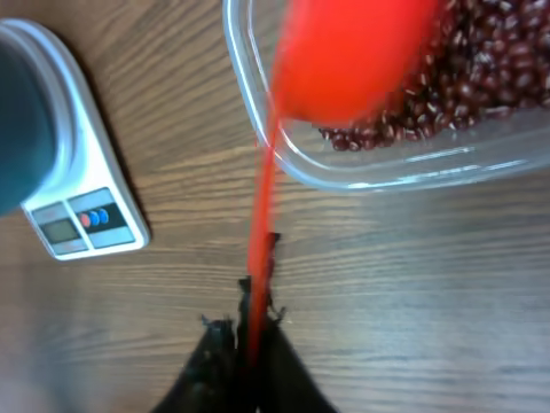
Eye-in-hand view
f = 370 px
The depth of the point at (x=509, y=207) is 8 inches.
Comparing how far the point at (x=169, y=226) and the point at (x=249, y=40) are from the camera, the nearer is the point at (x=249, y=40).
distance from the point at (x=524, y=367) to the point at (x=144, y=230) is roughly 11 inches
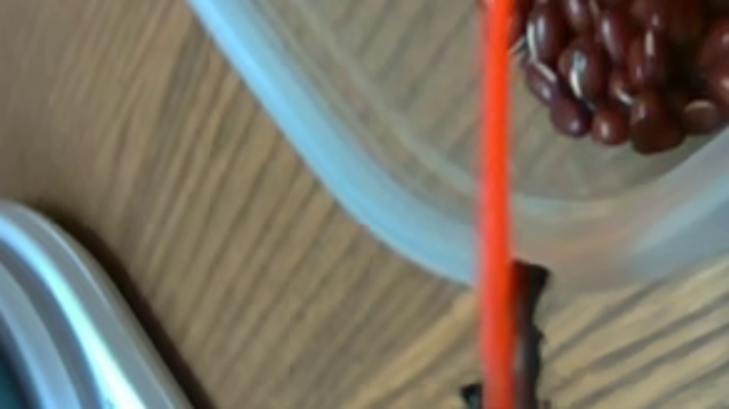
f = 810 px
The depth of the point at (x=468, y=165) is 7 inches.
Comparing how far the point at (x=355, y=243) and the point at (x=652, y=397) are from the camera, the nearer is the point at (x=652, y=397).
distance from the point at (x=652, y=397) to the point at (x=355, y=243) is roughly 3 inches
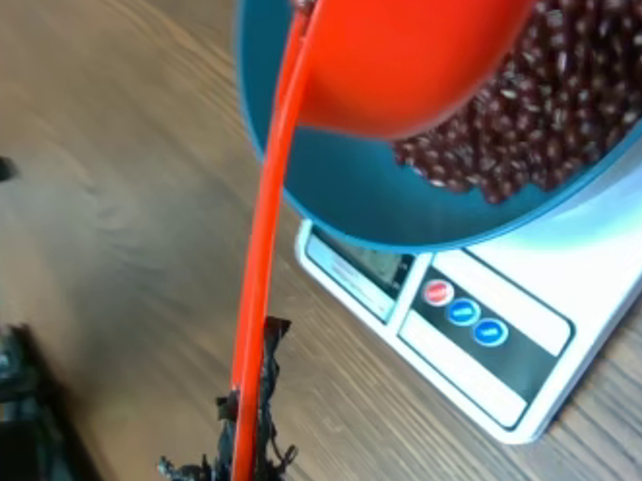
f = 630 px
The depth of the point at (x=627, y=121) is 8 inches.
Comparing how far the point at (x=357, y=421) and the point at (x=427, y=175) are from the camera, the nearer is the point at (x=427, y=175).
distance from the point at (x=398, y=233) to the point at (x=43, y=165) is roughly 21 inches
